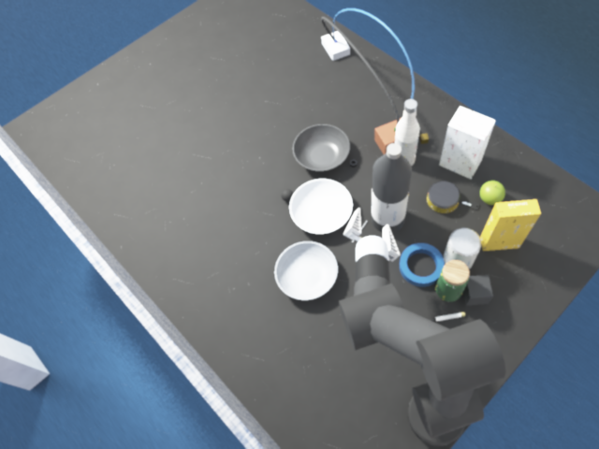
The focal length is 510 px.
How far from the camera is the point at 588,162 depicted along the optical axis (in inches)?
83.36

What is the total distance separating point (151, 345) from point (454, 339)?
1.487 m

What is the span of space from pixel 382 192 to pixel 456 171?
34.1 centimetres

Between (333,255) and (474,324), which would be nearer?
(474,324)

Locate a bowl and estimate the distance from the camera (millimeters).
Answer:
(320,206), 1371 millimeters

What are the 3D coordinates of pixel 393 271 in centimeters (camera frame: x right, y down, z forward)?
(23.8, 11.9, 126.2)

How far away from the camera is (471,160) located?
1297 mm

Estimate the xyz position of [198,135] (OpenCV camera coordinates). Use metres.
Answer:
(-0.299, -0.267, 1.537)

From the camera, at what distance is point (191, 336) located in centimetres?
124.6

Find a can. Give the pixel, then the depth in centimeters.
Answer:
(462, 246), 115.4 centimeters

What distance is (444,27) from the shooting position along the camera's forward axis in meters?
2.584

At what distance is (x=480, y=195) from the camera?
1.306 meters

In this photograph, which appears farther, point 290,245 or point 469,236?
point 290,245

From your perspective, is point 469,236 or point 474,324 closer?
point 474,324

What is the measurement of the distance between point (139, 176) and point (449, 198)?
0.874 metres

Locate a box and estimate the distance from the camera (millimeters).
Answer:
(509, 224), 1136 millimeters

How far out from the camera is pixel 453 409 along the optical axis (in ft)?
2.787

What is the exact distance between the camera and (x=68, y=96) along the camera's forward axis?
166.8cm

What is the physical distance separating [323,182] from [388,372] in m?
0.526

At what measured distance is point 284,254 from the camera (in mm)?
1283
